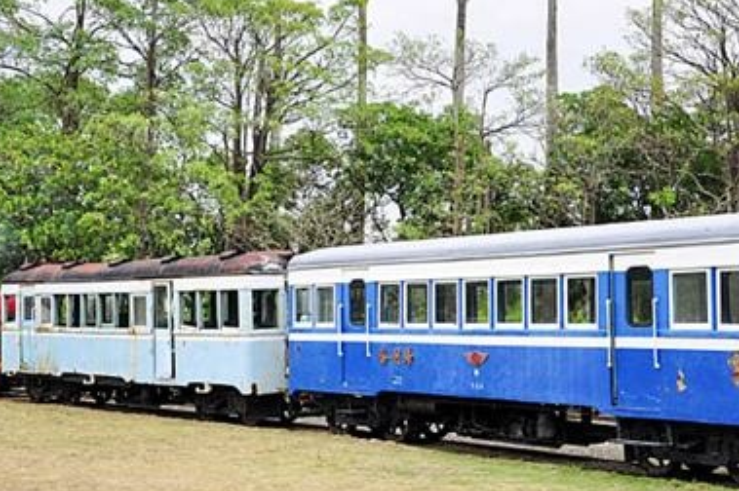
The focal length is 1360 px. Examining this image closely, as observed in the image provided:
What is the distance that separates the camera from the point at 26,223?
105ft

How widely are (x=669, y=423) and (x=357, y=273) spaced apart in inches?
239

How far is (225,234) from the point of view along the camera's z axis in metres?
31.4

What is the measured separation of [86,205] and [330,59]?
669 cm

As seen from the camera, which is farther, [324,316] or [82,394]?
[82,394]

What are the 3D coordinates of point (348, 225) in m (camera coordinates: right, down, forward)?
(-0.54, -0.52, 34.36)

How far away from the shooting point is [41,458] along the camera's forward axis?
15564 millimetres

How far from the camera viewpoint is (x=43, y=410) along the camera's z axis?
2473 centimetres

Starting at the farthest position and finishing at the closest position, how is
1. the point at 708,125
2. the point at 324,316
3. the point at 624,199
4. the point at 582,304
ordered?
the point at 624,199, the point at 708,125, the point at 324,316, the point at 582,304

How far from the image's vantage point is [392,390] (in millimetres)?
19468

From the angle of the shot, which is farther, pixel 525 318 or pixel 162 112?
pixel 162 112

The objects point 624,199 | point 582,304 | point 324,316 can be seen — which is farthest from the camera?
point 624,199

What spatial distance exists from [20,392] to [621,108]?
15.2 m

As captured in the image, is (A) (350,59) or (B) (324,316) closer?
(B) (324,316)

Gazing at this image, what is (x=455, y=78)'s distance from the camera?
35378 mm

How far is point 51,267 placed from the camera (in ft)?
91.3

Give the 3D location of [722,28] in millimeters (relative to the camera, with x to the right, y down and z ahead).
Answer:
(6832, -4207, 26158)

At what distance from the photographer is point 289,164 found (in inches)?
1350

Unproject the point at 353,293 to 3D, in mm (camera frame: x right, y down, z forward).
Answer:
(-231, 708, 20275)

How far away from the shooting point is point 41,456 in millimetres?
15784

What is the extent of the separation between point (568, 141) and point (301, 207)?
22.8ft

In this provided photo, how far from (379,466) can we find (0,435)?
539 centimetres

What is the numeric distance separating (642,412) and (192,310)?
10.1 metres
